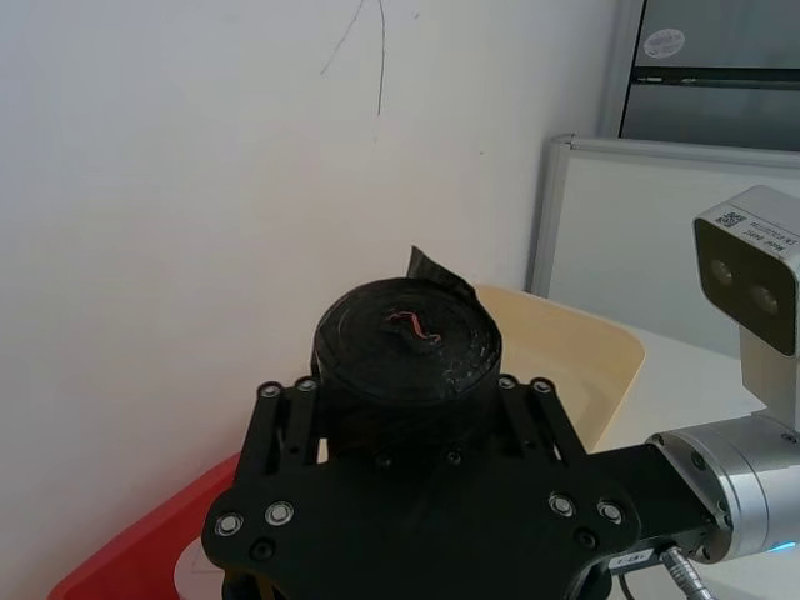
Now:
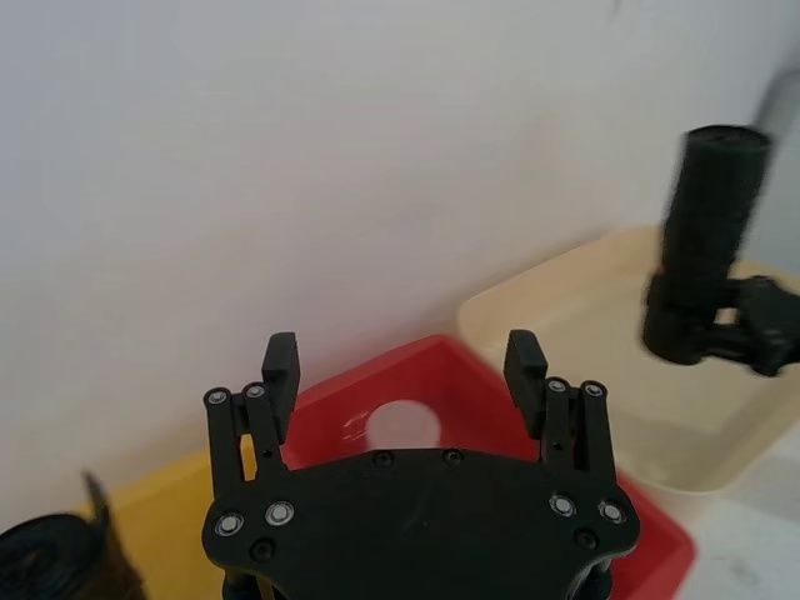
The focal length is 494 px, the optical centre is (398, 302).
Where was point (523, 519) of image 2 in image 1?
on the gripper
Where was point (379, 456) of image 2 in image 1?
on the gripper
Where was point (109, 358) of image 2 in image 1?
out of view
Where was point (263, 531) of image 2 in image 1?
on the gripper
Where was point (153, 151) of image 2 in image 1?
out of view
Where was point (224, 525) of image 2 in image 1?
on the gripper
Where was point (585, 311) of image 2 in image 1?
hidden
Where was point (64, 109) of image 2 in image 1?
out of view
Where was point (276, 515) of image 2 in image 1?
on the gripper
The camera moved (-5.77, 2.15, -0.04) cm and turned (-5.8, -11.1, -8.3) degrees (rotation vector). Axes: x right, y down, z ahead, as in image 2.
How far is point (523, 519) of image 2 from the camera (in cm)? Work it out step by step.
Same point in image 1: it moves with the camera, so can't triangulate
Depth ≈ 10.3 cm
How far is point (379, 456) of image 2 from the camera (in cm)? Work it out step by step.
Same point in image 1: it moves with the camera, so can't triangulate
Depth ≈ 12.1 cm
